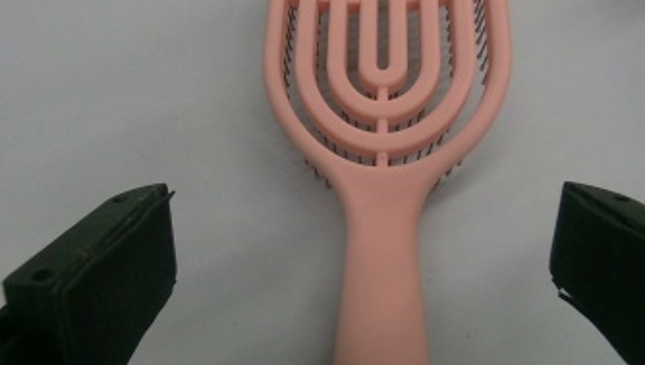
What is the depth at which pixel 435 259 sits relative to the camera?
0.452ft

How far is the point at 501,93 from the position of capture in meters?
0.118

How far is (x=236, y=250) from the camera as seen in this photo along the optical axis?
13.8 centimetres

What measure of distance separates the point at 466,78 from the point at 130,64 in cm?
12.5

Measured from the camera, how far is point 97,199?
0.469 ft

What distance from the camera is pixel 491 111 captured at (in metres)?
0.118

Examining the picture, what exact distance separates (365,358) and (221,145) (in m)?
0.089

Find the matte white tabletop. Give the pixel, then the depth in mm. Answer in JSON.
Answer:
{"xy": [55, 70], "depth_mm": 160}

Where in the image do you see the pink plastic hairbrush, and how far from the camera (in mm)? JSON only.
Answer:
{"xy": [387, 138], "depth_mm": 119}

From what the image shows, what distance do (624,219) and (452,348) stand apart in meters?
0.071

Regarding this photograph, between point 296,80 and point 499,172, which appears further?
point 499,172

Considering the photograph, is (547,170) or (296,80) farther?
(547,170)

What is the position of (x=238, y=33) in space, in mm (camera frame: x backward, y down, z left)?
(-167, -60, 34)

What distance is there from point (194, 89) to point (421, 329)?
4.56 inches

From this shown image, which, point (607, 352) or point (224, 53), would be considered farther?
point (224, 53)

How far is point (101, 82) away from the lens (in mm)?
159

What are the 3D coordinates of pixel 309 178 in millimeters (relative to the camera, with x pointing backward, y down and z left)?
(-147, -1, 4)

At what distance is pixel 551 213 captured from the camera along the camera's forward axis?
144 millimetres

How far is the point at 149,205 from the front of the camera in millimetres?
82
